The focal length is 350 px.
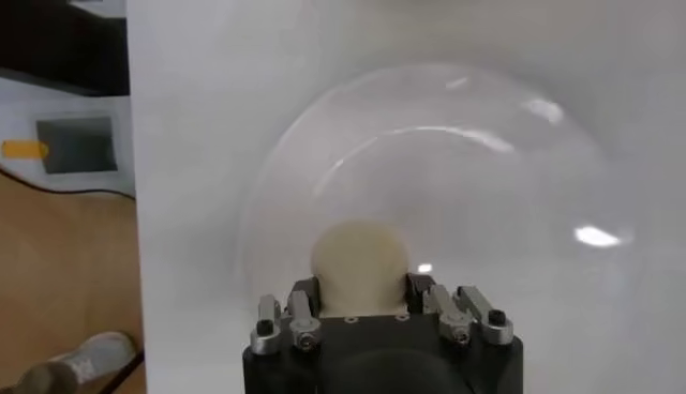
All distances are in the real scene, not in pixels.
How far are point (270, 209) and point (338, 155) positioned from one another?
0.227 ft

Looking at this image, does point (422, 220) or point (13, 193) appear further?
point (13, 193)

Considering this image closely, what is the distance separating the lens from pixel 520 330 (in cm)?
30.2

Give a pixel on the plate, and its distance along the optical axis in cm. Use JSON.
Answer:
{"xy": [504, 182], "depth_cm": 29.6}

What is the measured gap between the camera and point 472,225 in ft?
0.98

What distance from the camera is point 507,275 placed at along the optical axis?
29.9 cm

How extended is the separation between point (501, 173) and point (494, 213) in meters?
0.03

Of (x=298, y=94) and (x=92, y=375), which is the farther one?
(x=92, y=375)

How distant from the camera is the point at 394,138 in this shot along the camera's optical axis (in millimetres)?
291

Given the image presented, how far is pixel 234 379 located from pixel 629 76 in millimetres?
434

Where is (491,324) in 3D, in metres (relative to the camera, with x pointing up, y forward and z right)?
(-0.052, 0.151, 0.063)

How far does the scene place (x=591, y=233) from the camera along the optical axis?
0.30 meters

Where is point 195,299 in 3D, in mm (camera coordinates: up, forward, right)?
(-80, 294, -126)

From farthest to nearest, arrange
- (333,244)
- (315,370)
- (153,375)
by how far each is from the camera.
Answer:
(153,375) > (333,244) > (315,370)

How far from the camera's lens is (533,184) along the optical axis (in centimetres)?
29.6

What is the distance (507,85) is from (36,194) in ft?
3.98

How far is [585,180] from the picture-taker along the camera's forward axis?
29.5cm

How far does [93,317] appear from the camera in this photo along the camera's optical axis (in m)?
0.99
